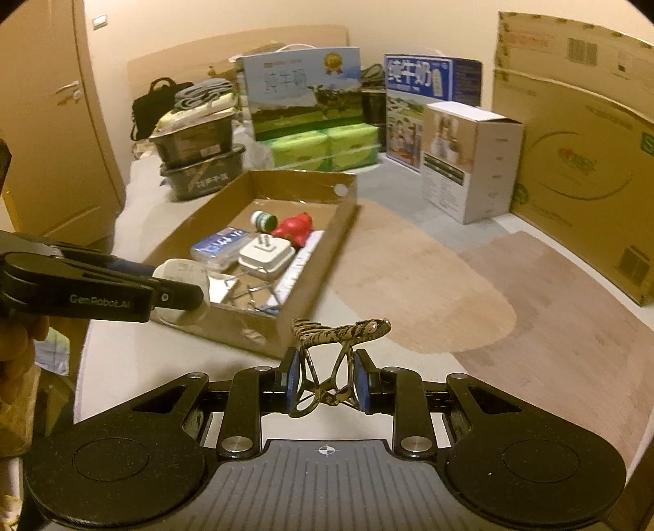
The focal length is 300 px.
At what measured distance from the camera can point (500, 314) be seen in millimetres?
325

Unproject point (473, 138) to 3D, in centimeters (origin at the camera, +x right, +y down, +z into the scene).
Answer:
(21.8, -21.4, 38.1)

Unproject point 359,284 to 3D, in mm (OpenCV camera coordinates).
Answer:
(41, 4, 382)

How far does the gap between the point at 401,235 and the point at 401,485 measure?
44.1 cm

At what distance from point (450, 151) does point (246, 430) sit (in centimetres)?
50.1

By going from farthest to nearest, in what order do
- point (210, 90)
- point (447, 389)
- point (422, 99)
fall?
1. point (210, 90)
2. point (422, 99)
3. point (447, 389)

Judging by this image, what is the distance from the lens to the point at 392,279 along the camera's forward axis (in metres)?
0.39

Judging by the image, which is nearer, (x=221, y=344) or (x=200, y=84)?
(x=221, y=344)

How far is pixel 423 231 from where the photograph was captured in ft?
1.53

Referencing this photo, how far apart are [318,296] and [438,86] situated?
473 millimetres

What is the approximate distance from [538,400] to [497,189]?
0.37 m

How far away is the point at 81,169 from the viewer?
124.1 cm

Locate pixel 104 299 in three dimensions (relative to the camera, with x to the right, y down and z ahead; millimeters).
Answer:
(-106, 8, 116)

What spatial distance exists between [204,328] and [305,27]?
1889 mm

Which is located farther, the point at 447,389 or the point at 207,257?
the point at 207,257

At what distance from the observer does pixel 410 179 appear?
24.56 inches

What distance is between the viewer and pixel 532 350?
279 millimetres

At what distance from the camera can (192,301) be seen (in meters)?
0.20

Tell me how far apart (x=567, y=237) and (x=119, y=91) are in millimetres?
1948

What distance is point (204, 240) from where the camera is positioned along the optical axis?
411 mm

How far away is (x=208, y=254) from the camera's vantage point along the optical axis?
1.266 ft

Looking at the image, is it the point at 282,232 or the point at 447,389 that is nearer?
the point at 447,389

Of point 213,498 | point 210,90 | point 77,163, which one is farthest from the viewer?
point 77,163
